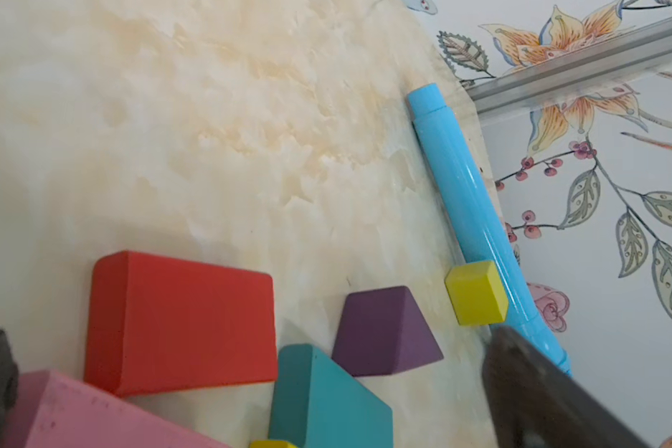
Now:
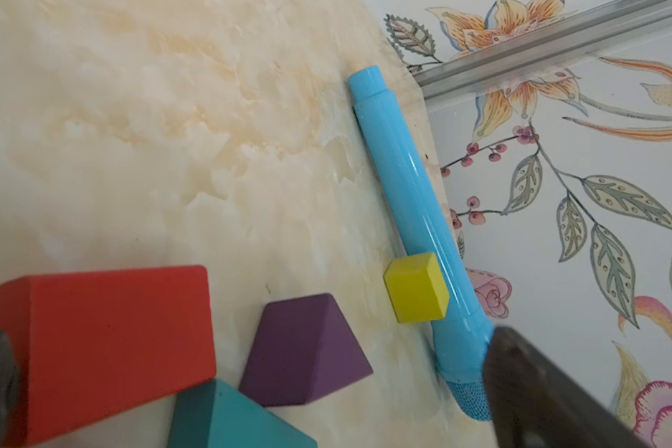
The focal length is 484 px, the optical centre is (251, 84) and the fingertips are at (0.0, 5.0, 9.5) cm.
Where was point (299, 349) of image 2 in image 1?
[381, 331]
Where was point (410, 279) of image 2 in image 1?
[470, 284]
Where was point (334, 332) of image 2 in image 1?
[411, 318]
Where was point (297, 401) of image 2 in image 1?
[382, 371]
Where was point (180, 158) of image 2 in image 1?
[277, 166]
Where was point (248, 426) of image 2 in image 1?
[340, 388]
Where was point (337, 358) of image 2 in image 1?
[415, 341]
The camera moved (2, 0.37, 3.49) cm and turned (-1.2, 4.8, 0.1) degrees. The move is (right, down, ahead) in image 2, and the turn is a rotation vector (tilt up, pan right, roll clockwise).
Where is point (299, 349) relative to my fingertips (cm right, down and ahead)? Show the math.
Same point in image 1: (381, 331)
Lens distortion: small
Without the rotation = (381, 331) rotated by (1.2, -4.8, -0.1) degrees = (338, 314)
Parallax in x = 338 - 299 = 39 px
Pixels from centre = 338 - 251 = 87 px
Depth = (focal length × move right - pixels from centre × move ahead) / parallax = (484 × 2 - 87 × 3.49) / 39 = (968 - 303.63) / 39 = 664.37 / 39 = 17.0 cm
Right of the camera ≈ 1.7 cm
Down from the camera ≈ 8.8 cm
From the fingertips = (right, down, depth) - fingertips = (1.7, 8.8, 17.0) - (0.0, 5.0, 9.5) = (1.7, 3.8, 7.5) cm
Between the fingers? no
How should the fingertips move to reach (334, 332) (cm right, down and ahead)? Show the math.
Same point in image 1: (411, 318)
Lens distortion: small
Without the rotation = (411, 318) rotated by (1.2, -4.8, -0.1) degrees = (366, 300)
Parallax in x = 366 - 334 = 32 px
Pixels from centre = 366 - 251 = 115 px
Depth = (focal length × move right - pixels from centre × move ahead) / parallax = (484 × 2 - 115 × 3.49) / 32 = (968 - 401.35) / 32 = 566.65 / 32 = 17.7 cm
Right of the camera ≈ 3.0 cm
Down from the camera ≈ 8.5 cm
From the fingertips = (right, down, depth) - fingertips = (3.0, 8.5, 17.7) - (0.0, 5.0, 9.5) = (3.0, 3.5, 8.2) cm
Between the fingers? no
